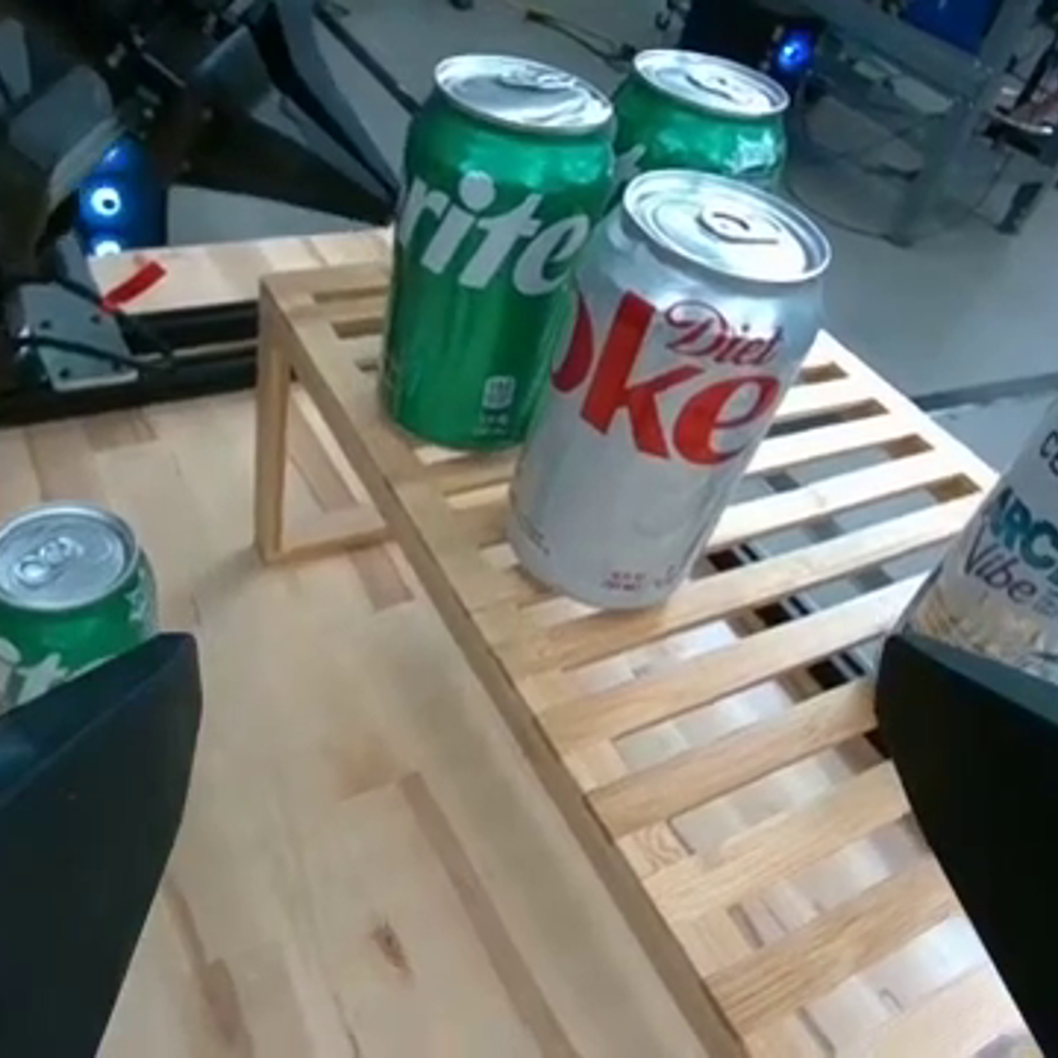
(1) To move the view from the Diet Coke can at (703, 260) over to the green can at (509, 133), should the camera pan left or right?
Solution: Left.
(2) If I tell a helper to swap the green can at (509, 133) with the Diet Coke can at (703, 260), in which direction would they carry the Diet Coke can at (703, 260) across the image, left or right?
Solution: Left.
